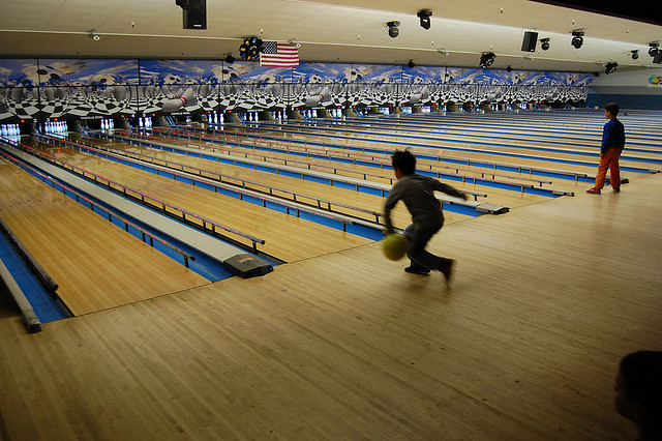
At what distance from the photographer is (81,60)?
618 inches

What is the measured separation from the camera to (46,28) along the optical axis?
9.93m

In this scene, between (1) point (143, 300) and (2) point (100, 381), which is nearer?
(2) point (100, 381)

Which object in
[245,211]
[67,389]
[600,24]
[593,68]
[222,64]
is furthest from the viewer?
[593,68]

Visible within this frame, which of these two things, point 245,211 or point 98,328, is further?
point 245,211

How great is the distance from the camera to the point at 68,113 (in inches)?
631

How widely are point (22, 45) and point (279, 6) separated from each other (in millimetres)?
7072

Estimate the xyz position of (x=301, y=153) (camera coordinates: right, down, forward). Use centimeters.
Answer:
(-64, -145, 1098)

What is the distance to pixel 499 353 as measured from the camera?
2.45 metres

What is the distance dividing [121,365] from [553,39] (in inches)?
622

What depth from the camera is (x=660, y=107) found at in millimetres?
27453

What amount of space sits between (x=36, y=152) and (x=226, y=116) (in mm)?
9297

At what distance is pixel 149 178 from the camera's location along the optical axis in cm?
812

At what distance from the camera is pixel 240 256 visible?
3953 mm

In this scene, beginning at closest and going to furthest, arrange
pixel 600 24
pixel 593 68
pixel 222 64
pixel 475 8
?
pixel 475 8, pixel 600 24, pixel 222 64, pixel 593 68

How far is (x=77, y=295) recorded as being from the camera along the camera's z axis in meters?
3.41

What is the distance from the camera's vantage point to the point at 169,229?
4973 mm

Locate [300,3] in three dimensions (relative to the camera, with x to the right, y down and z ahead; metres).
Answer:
(-0.53, -3.77, 8.79)

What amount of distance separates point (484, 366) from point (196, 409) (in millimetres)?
1291

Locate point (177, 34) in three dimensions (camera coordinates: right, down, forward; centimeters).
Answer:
(-362, -438, 1193)

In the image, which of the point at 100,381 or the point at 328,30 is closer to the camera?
the point at 100,381

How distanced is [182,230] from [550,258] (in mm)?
3305

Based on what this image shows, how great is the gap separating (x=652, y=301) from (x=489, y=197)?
11.4 feet
